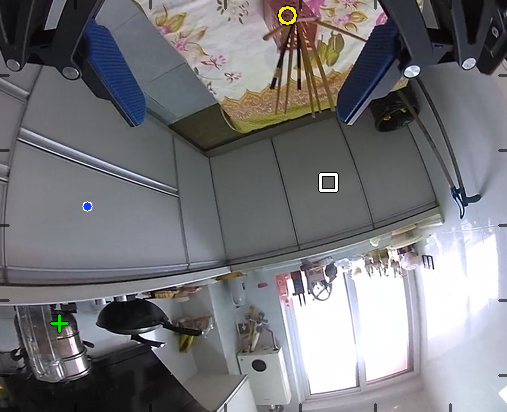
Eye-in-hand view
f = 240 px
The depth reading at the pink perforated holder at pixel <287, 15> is 29.6 cm.
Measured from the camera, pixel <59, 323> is 48.1 cm away.
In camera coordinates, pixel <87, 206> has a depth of 53.4 cm.
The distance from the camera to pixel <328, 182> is 119.8 cm.
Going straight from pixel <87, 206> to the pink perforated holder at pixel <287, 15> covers 65.0 cm.
